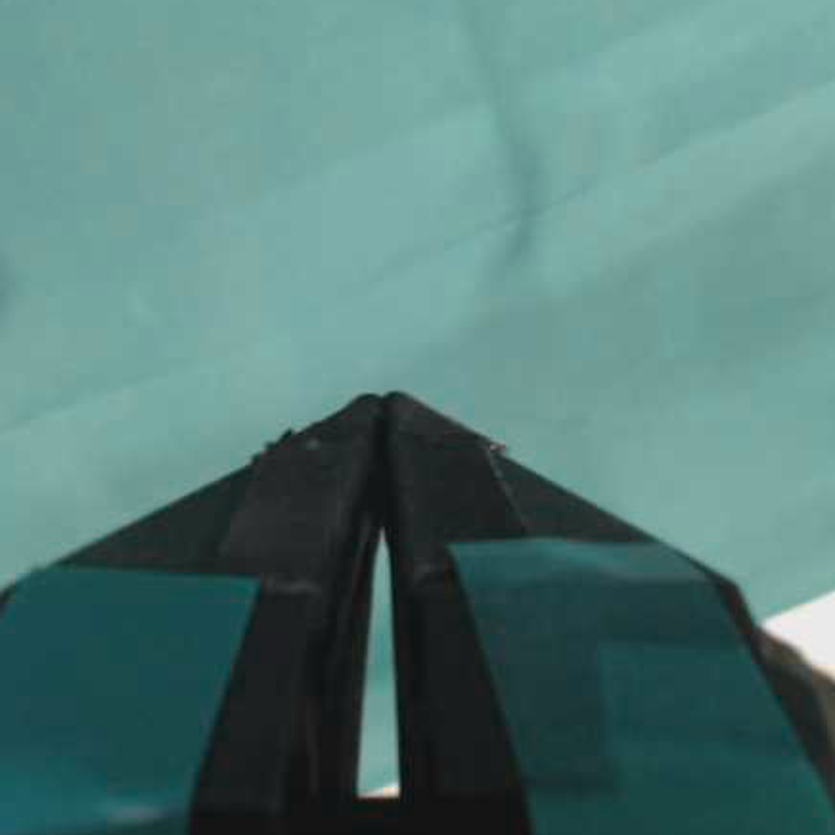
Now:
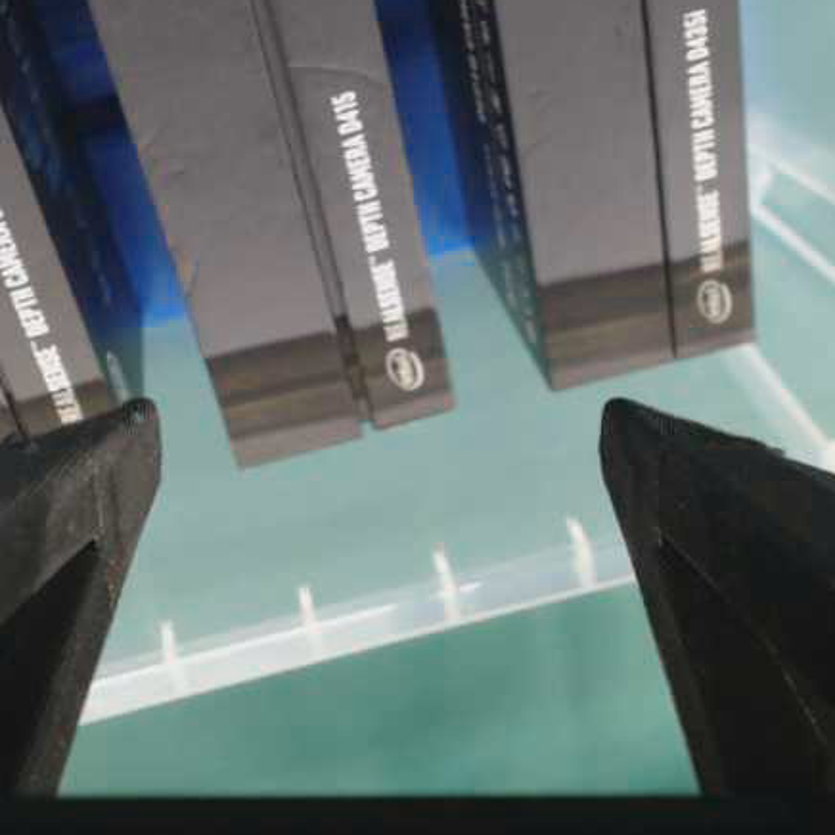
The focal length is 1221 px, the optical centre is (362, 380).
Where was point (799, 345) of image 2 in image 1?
out of view
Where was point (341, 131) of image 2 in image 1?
out of view
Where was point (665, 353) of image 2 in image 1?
out of view
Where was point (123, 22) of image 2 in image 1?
out of view
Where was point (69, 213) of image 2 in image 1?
out of view
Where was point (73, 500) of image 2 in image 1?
on the gripper
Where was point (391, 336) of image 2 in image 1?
out of view
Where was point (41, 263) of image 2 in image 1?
out of view
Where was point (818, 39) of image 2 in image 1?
out of view
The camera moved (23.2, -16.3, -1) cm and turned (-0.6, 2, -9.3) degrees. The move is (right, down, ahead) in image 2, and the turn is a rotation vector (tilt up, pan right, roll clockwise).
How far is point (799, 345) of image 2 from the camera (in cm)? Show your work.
Match in image 1: out of view, so can't triangulate
Depth ≈ 32.3 cm
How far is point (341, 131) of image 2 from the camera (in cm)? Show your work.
Match in image 1: out of view, so can't triangulate
Depth ≈ 25.6 cm
